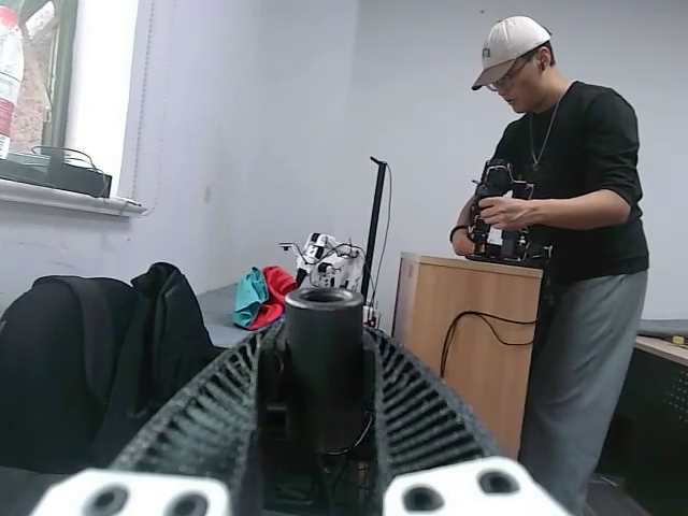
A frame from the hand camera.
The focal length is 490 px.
Q: What distance is the point at <313, 127> from the camera at?
A: Approx. 176 cm
Q: So how far away from us is the point at <273, 224> in this picture?
A: Approx. 178 cm
Q: What's the z-distance of the point at <464, 165> from the camera?
A: Approx. 179 cm
Q: What is the distance between the point at <285, 162> and the point at <273, 224>, measured point to point?
A: Approx. 23 cm
Q: Estimate depth: the point at <285, 162>.
A: Approx. 177 cm
Q: What's the length of the vector from the point at <464, 165> to the point at <629, 61>?
A: Approx. 68 cm
Q: Say whether the point at <629, 61> is located less than 100 cm from the camera that shot this. Yes or no?
A: No
Q: What distance separates the point at <411, 155> from the camera?
A: Approx. 179 cm
